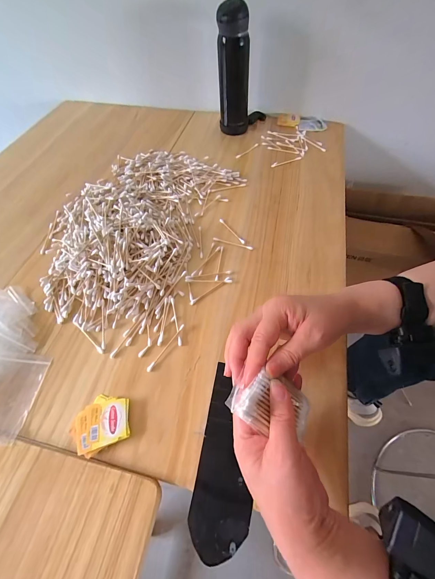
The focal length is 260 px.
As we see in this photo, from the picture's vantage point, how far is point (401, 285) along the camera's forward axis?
279 millimetres

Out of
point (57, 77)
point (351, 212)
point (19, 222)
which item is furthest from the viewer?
point (57, 77)

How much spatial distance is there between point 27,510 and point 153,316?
230 mm

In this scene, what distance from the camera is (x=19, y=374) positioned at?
346 millimetres

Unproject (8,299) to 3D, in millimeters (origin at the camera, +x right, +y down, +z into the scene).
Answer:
(-306, 14, 402)

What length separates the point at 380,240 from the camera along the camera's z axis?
0.687 metres

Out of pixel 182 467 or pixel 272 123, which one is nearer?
pixel 182 467

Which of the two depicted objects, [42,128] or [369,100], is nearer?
[369,100]

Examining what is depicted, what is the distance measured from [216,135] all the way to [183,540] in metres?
1.008

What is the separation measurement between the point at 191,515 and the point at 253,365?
0.164m

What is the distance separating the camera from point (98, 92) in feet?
3.267

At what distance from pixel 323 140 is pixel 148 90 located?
0.669 metres

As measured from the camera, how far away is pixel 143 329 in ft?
1.214

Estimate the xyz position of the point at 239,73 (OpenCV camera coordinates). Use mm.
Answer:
(53, -504, 608)

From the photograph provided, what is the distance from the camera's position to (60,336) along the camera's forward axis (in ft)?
1.238

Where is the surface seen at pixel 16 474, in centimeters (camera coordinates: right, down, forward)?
(-20.8, 19.3, 28.7)

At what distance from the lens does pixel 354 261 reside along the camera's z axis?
0.720m

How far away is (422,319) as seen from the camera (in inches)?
10.87

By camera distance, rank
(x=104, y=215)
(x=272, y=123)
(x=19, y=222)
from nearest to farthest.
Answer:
(x=104, y=215) < (x=19, y=222) < (x=272, y=123)

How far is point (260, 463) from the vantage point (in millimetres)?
213

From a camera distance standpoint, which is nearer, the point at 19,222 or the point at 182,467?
the point at 182,467

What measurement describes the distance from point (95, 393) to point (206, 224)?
12.39 inches

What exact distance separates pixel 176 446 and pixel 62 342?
210 millimetres
